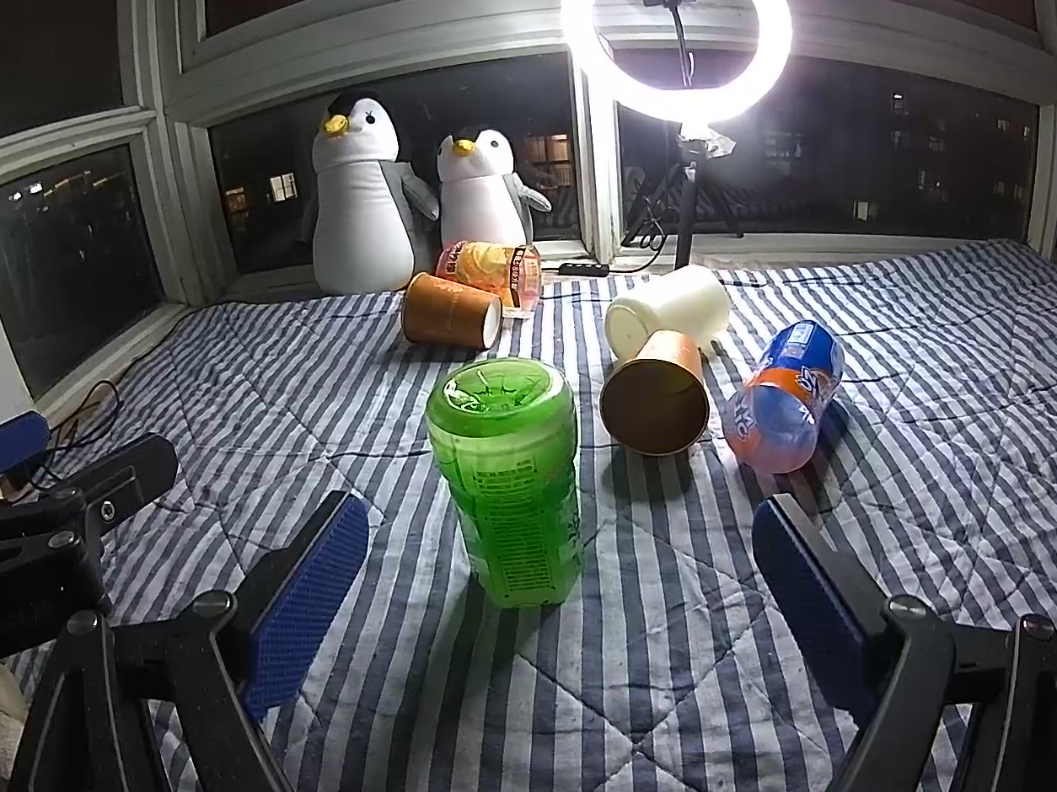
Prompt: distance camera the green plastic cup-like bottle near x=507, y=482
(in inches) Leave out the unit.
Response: 7.6

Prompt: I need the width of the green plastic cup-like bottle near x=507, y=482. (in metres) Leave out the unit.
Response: 0.052

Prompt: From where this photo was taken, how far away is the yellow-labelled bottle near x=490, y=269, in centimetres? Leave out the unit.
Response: 52.4

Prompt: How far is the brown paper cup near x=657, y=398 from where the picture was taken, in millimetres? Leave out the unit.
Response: 343

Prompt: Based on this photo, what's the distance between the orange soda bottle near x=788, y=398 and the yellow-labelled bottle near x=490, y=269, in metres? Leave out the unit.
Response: 0.332

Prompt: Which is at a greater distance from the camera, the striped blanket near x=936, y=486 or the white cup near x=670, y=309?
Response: white cup

